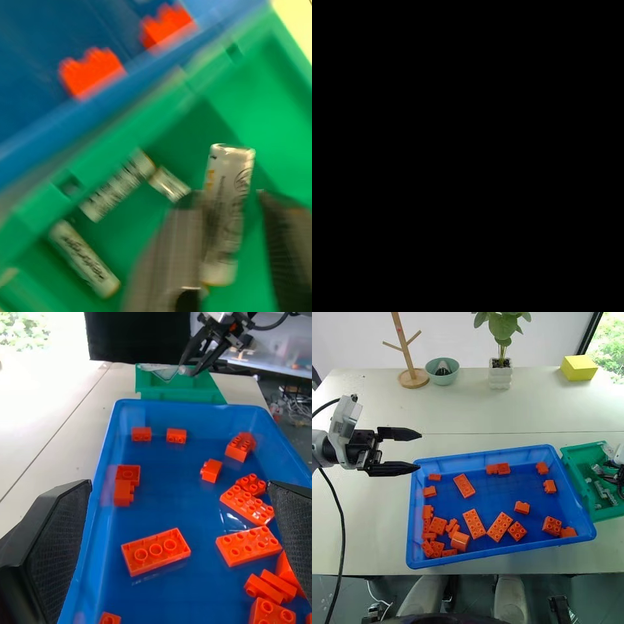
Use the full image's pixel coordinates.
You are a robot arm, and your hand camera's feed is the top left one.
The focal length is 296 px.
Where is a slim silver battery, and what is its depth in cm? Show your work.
Position in the image: (226, 212)
Edges: (210, 285), (233, 147)
Size in the image = √((233 - 210)² + (285 - 147)²) = 140 px
Physical size ≈ 4.9 cm
Depth = focal length × physical size / size in the image = 296 × 4.9 / 140 = 10.4 cm
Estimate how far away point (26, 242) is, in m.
0.099
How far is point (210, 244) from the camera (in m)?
0.100
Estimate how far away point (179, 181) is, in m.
0.183
